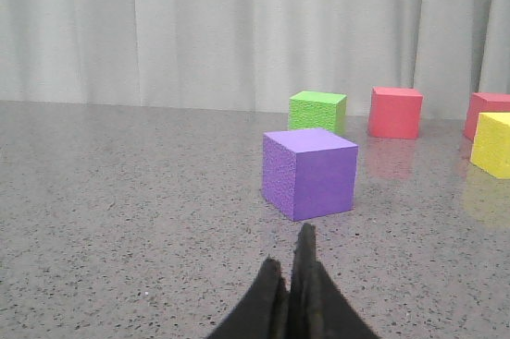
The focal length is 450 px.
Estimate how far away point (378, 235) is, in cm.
35.5
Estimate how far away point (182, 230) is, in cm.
34.6
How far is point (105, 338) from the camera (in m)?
0.233
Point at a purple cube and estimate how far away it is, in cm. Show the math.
Position in the image: (309, 163)
Opposite edges: (263, 173), (355, 175)
Apparent size = √((355 − 263)² + (175 − 173)²) = 92 px
Actual size ≈ 8.0 cm
Depth = focal length × actual size / apparent size = 450 × 8.0 / 92 = 39.1 cm
